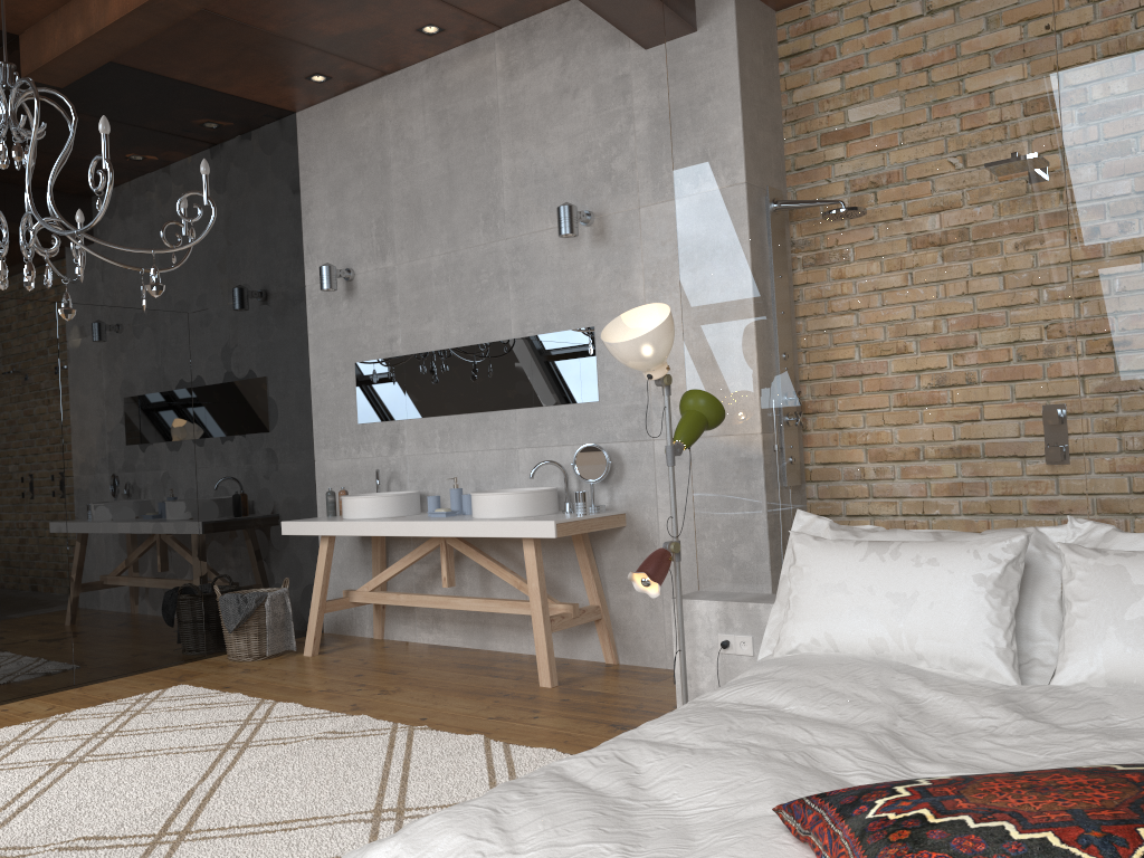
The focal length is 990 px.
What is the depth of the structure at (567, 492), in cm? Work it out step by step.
Edges: (530, 471), (572, 514)
Actual size ≈ 30.4 cm
Size in the image = √((572 - 530)² + (514 - 471)²) = 60 px
Depth = focal length × actual size / size in the image = 990 × 30.4 / 60 = 501.6 cm
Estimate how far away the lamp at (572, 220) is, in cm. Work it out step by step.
Edges: (557, 219), (592, 219)
Actual size ≈ 17.6 cm
Size in the image = 592 - 557 = 35 px
Depth = focal length × actual size / size in the image = 990 × 17.6 / 35 = 497.8 cm
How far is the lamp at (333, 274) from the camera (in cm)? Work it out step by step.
Edges: (319, 275), (354, 275)
Actual size ≈ 21.5 cm
Size in the image = 354 - 319 = 35 px
Depth = focal length × actual size / size in the image = 990 × 21.5 / 35 = 608.1 cm
